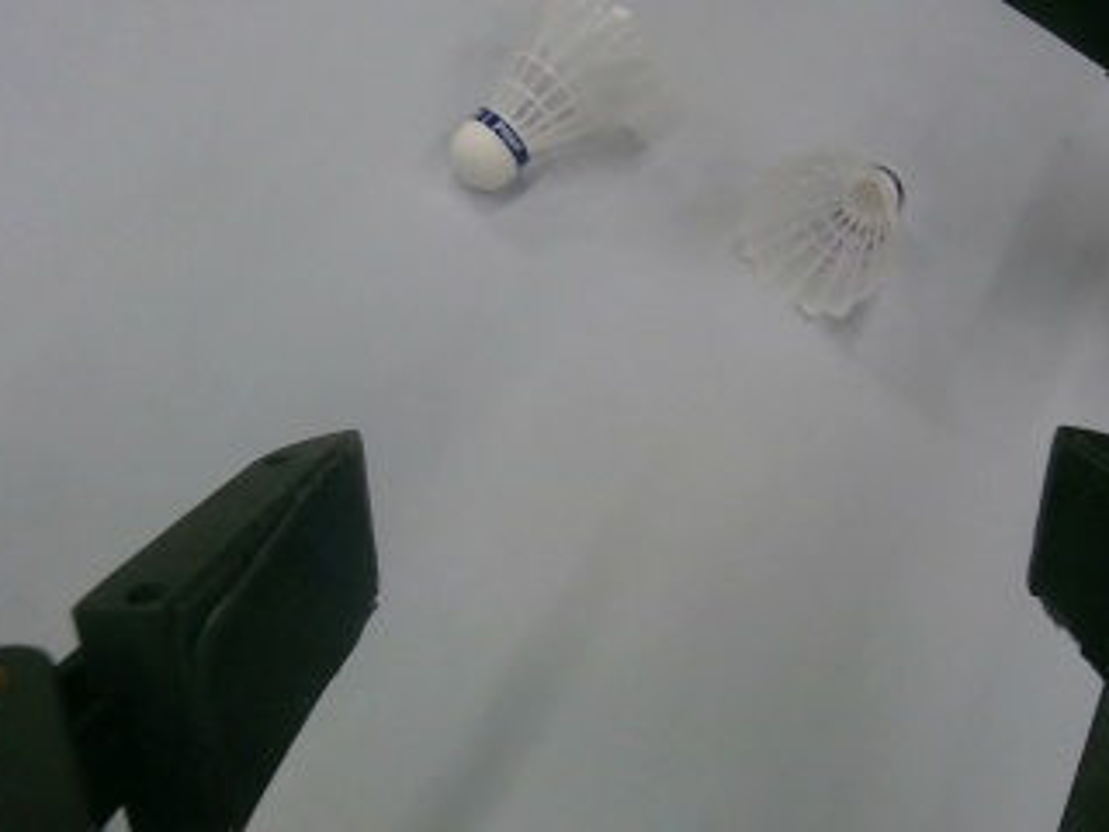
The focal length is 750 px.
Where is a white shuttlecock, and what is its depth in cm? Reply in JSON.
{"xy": [580, 78], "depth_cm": 27.5}
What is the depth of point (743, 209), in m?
0.320
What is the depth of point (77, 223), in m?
0.244
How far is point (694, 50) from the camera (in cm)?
35.4
